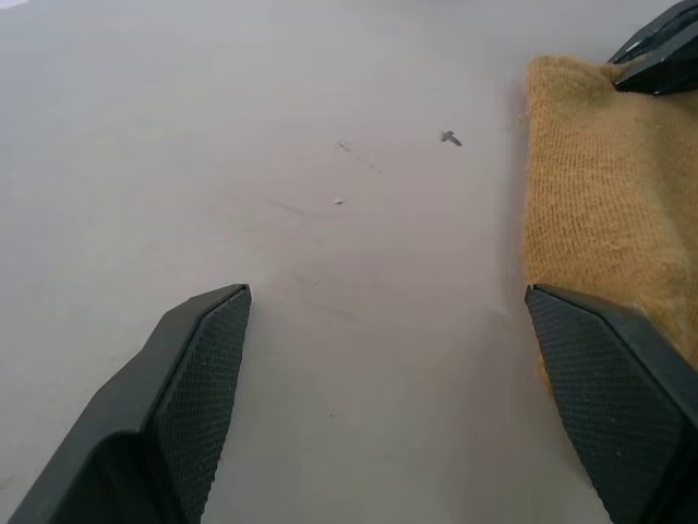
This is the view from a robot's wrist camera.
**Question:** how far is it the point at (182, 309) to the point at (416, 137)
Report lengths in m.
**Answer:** 0.103 m

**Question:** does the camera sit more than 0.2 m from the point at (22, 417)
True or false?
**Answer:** false

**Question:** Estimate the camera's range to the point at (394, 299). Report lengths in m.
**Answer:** 0.112 m

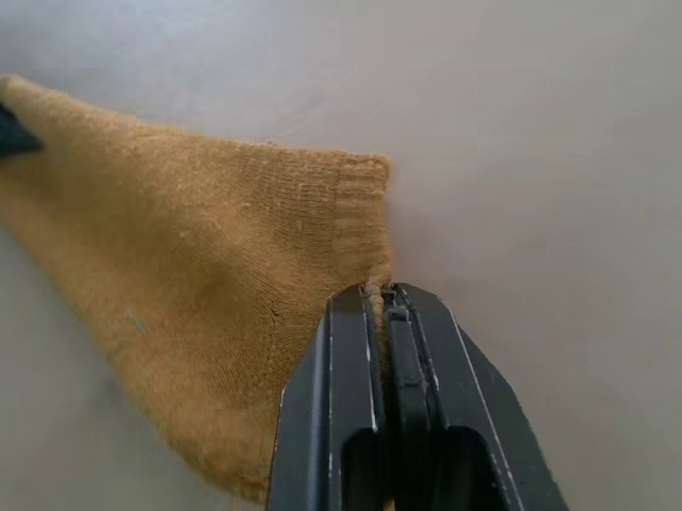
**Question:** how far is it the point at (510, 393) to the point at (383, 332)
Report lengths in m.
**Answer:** 0.023 m

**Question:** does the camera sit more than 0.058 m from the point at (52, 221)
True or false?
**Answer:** true

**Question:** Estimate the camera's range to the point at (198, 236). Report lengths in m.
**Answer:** 0.112 m

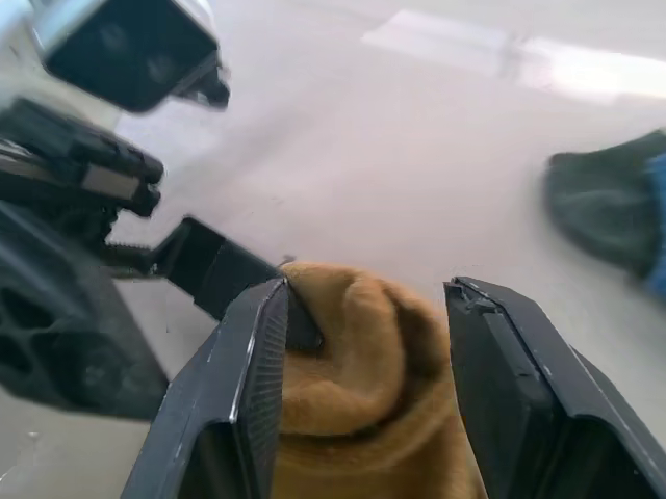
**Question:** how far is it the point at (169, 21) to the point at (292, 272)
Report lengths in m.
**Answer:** 0.084 m

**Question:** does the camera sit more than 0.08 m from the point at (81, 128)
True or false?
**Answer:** true

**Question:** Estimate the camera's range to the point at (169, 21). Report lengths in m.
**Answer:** 0.116 m

